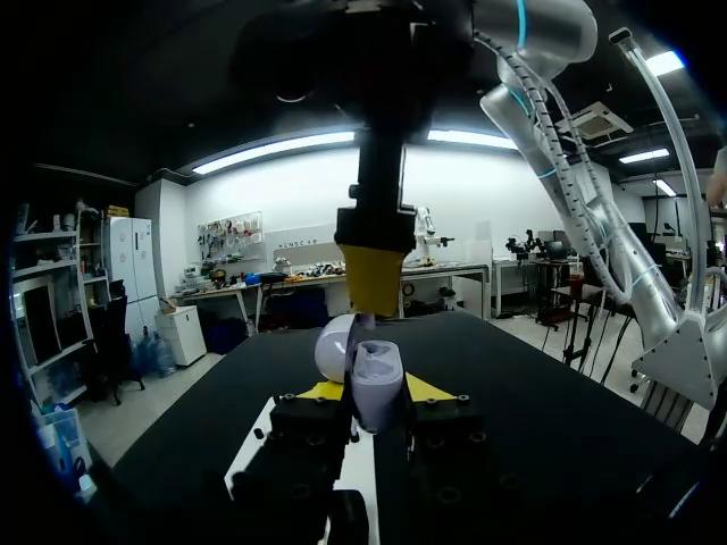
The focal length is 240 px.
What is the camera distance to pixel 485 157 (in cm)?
302.7

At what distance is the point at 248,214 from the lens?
2.875m

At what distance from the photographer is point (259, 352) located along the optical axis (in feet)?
1.744

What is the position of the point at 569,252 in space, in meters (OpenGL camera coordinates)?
(2.682, 0.473, -2.601)

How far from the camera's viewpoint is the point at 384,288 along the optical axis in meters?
0.094

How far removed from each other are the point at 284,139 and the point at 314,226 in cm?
124.2

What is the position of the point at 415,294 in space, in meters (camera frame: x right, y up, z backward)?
(0.449, -0.112, -3.088)

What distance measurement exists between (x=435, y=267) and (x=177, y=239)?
12.180ft

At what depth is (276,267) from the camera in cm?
292.6

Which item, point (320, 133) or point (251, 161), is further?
point (251, 161)

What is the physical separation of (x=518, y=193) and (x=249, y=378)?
13.034ft

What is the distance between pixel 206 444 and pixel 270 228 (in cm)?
317.2

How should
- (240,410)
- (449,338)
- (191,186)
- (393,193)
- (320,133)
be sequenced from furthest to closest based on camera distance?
(191,186) > (320,133) > (449,338) > (240,410) > (393,193)

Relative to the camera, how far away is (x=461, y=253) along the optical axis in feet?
10.160

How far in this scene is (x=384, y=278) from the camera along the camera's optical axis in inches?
3.56

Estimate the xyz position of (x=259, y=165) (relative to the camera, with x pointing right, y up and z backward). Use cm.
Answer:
(-175.8, 175.8, -284.9)

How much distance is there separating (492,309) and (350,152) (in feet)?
9.701

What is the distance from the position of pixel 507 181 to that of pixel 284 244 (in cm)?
339.9

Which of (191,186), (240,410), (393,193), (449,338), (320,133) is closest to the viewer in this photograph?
(393,193)

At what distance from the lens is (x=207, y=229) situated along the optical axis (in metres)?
2.844

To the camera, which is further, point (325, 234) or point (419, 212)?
point (325, 234)

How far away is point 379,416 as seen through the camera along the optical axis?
0.095 metres

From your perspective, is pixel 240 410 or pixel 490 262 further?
pixel 490 262
